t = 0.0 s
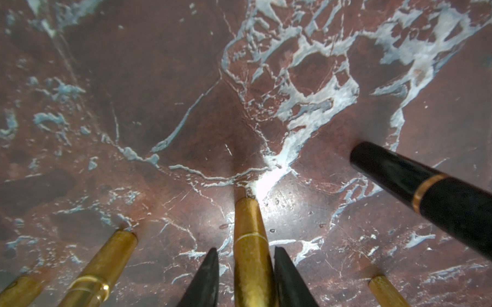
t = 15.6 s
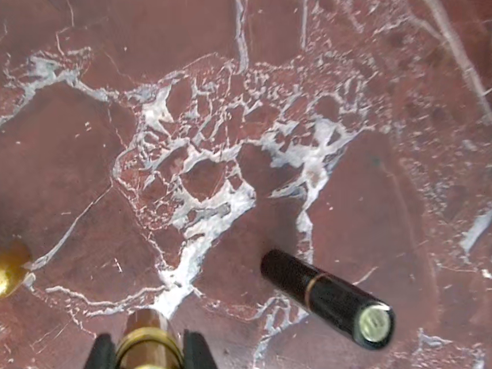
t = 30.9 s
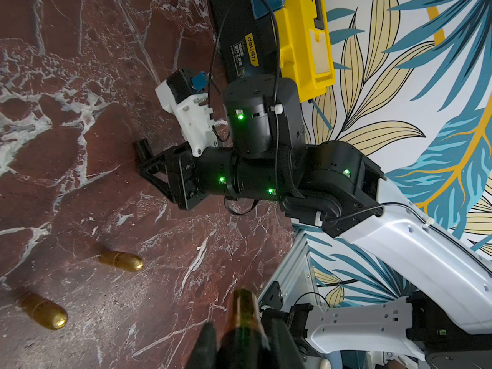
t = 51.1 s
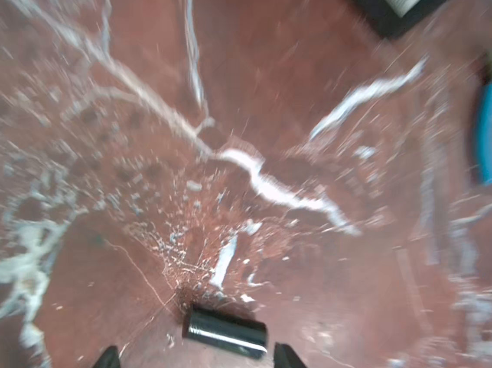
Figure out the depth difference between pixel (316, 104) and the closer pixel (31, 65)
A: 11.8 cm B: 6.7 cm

B

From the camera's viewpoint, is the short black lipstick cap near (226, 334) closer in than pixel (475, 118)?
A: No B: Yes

B

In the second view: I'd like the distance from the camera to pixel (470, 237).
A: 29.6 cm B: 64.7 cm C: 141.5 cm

A

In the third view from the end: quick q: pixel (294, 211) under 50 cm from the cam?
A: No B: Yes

B

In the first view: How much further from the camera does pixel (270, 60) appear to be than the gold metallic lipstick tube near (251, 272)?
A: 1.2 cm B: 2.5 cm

B

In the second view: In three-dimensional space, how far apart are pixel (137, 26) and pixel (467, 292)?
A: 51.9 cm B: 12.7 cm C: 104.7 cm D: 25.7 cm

D

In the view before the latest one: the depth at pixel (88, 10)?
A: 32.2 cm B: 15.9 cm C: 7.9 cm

A

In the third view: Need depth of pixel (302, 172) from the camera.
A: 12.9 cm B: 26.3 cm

B

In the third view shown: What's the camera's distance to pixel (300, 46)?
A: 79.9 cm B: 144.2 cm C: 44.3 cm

C

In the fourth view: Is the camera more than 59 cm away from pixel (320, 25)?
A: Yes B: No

B

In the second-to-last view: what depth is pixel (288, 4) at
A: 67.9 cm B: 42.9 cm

B

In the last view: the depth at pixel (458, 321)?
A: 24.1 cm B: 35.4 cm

A

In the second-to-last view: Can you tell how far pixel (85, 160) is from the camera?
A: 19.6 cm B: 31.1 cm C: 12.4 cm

B

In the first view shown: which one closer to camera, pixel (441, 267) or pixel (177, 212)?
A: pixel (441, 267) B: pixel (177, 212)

B

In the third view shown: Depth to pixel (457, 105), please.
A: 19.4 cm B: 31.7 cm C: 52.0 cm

C

